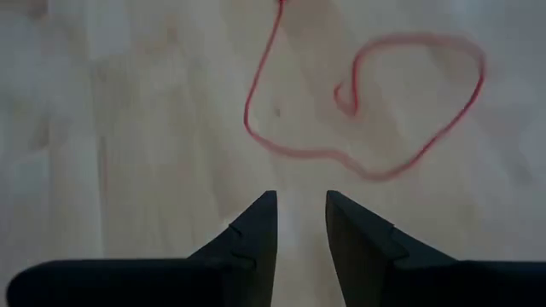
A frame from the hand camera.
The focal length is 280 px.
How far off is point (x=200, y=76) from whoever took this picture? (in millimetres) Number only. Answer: 221
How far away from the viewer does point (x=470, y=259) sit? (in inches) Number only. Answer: 5.8
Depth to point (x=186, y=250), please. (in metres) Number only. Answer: 0.178
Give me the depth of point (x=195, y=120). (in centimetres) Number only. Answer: 20.8
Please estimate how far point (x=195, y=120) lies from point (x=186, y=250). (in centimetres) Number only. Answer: 9.2
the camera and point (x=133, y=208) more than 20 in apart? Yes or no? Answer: no
